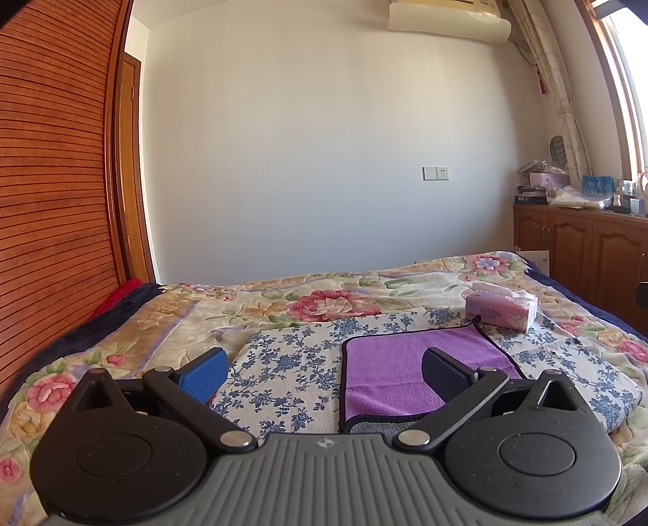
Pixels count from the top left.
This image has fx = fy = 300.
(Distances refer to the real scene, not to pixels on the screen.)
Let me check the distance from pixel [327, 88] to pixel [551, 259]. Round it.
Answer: 166 centimetres
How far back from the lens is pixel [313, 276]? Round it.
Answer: 110 centimetres
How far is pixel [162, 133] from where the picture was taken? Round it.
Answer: 161 centimetres
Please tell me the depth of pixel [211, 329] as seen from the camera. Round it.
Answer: 74 centimetres
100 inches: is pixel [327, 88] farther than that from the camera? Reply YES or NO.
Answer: NO
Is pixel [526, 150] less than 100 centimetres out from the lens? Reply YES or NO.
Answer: NO
